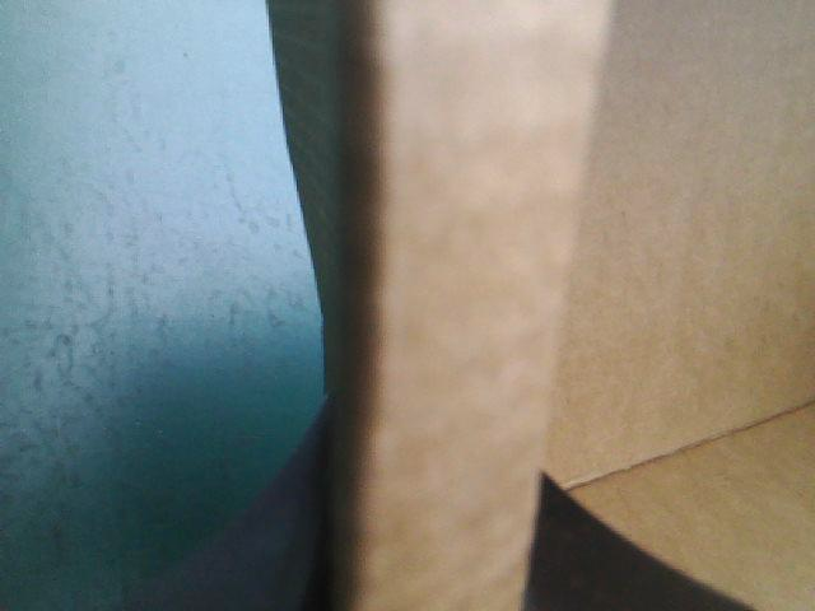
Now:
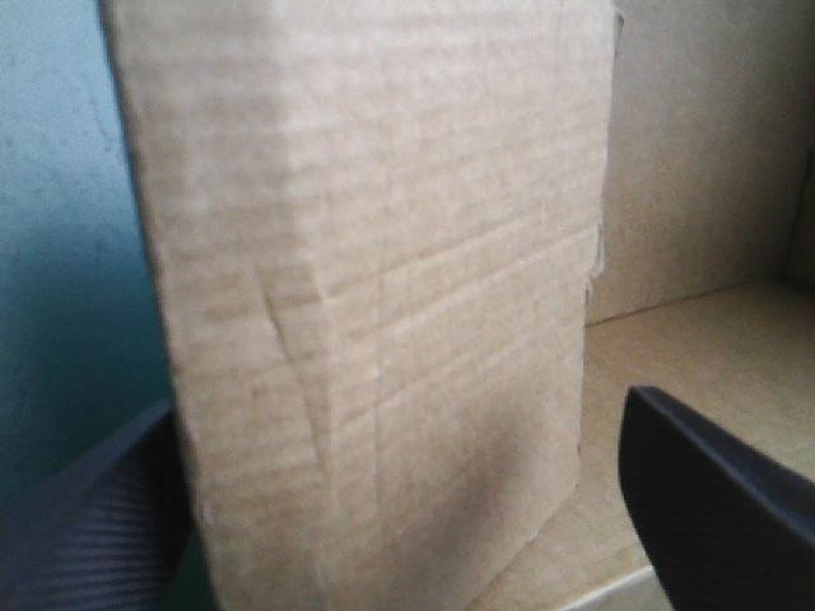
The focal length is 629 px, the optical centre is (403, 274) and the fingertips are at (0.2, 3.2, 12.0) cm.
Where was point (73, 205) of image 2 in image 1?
[212, 272]
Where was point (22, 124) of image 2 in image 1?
[170, 200]
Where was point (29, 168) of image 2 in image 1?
[176, 240]
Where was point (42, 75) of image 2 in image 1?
[186, 157]
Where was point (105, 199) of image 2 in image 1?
[238, 265]
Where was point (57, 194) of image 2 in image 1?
[199, 262]
